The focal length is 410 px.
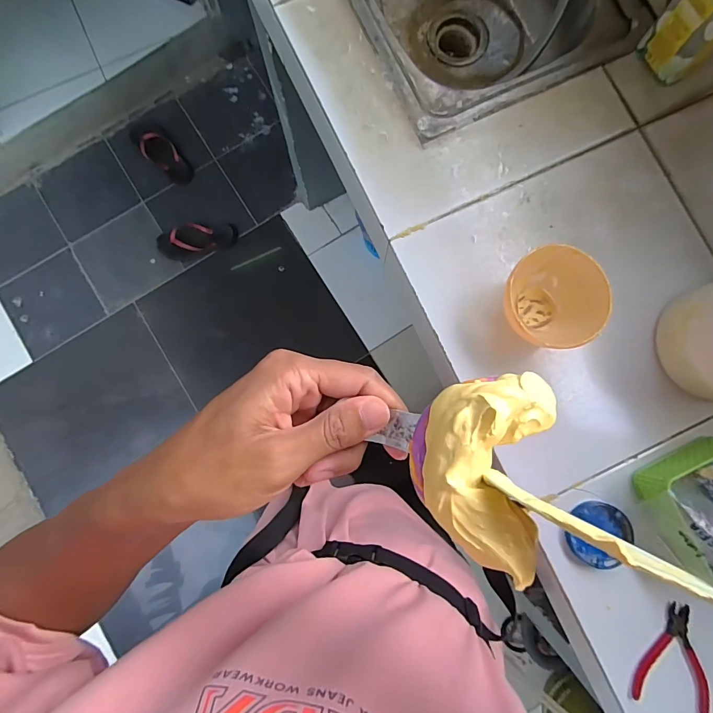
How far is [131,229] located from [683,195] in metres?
1.492

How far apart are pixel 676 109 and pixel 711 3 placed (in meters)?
0.123

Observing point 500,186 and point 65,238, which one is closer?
point 500,186

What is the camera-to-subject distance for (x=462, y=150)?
1.920 ft

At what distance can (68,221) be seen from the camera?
4.692 ft

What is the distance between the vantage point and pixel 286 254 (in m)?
1.405

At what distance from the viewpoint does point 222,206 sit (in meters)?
1.420

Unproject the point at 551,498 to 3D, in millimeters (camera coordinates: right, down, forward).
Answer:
(251, 183, 525)

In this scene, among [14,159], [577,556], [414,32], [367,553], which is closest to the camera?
[367,553]

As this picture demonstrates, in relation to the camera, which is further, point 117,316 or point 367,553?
point 117,316

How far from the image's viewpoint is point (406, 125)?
0.585 m

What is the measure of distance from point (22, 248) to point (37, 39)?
693 mm

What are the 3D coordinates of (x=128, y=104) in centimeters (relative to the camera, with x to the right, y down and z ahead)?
(-79.5, -88.1, 142.3)

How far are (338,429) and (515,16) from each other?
2.923ft

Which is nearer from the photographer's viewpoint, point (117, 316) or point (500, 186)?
point (500, 186)

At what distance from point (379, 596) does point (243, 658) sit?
0.378 feet

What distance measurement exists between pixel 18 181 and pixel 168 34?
71.5 cm

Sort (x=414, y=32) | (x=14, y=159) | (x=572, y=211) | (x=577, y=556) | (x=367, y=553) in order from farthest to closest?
(x=14, y=159), (x=414, y=32), (x=572, y=211), (x=577, y=556), (x=367, y=553)

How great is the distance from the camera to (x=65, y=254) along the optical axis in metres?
1.397

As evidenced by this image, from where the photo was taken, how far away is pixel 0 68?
1.334 meters

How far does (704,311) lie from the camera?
47.4 centimetres

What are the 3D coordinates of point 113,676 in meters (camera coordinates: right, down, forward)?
(-0.133, 0.176, 0.224)

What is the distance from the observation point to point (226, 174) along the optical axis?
4.659 ft
